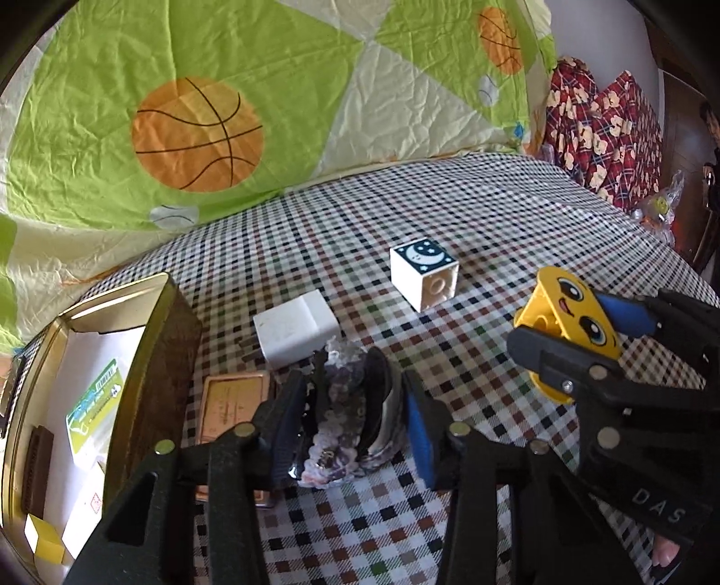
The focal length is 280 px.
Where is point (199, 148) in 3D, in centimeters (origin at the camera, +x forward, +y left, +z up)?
(24.1, 17.6, 18.3)

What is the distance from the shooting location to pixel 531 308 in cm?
10.8

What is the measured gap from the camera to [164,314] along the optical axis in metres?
0.15

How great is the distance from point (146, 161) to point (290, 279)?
23.3 cm

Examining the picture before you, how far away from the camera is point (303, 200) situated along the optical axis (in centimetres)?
33.8

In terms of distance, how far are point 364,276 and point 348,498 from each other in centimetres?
15.8

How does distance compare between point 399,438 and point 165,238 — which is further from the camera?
point 165,238

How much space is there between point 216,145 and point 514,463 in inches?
14.34

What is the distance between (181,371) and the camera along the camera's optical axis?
0.15 m

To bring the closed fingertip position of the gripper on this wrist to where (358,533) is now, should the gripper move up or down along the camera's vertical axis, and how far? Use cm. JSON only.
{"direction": "down", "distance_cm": 6.5}

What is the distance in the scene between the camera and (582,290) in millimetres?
100

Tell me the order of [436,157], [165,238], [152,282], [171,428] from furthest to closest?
[436,157] → [165,238] → [152,282] → [171,428]

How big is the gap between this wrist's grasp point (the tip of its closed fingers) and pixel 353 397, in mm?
22

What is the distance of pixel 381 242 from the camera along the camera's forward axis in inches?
9.65

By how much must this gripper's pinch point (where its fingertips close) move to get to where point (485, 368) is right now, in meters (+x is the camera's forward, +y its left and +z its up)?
(0.013, -0.078, -0.001)

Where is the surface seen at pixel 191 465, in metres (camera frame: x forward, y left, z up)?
(0.064, 0.049, -0.048)

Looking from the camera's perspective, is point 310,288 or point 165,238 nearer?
point 310,288

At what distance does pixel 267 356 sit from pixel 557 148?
2.562 feet

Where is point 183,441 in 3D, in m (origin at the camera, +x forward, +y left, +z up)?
(0.128, 0.101, -0.081)

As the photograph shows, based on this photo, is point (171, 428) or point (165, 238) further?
point (165, 238)

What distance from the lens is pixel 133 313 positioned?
7.27 inches

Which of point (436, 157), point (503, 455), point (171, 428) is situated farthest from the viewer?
point (436, 157)

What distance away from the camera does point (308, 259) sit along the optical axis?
24.0 centimetres

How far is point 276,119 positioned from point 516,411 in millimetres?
362

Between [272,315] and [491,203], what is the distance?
0.29 metres

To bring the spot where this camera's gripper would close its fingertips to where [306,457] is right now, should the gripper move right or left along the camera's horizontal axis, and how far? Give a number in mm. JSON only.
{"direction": "left", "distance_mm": 18}

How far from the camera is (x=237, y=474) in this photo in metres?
0.06
